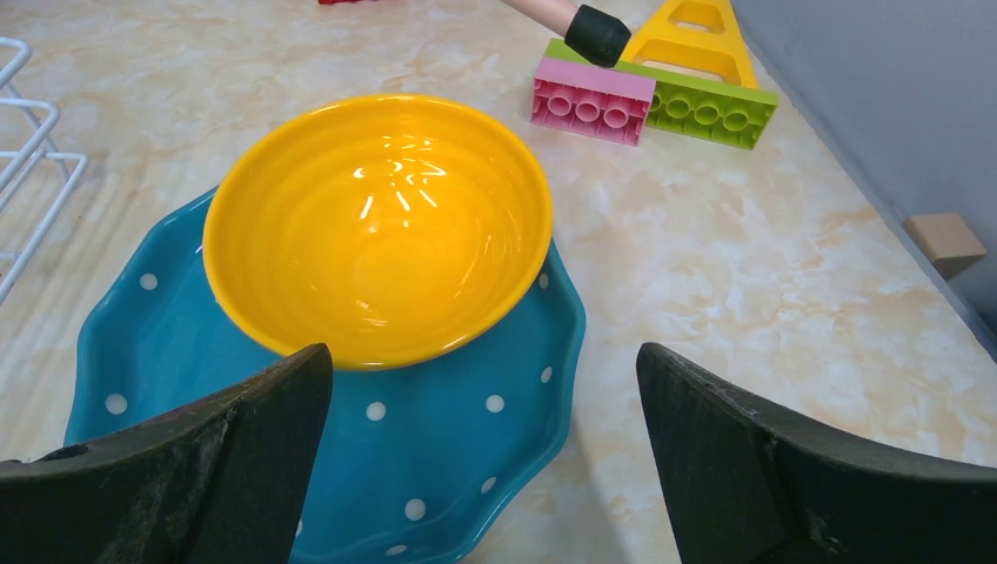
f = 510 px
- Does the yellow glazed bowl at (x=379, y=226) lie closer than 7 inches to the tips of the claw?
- yes
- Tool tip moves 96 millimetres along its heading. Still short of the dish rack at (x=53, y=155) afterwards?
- yes
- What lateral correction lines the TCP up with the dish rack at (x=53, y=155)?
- 21.8 centimetres left
